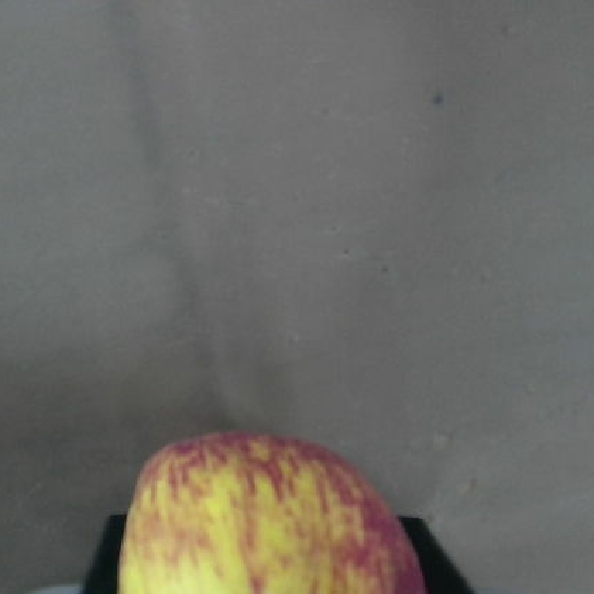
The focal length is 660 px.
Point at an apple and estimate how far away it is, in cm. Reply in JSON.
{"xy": [270, 565], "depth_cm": 10.8}
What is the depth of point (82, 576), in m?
0.18
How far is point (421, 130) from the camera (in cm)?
14.4
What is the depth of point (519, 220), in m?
0.15
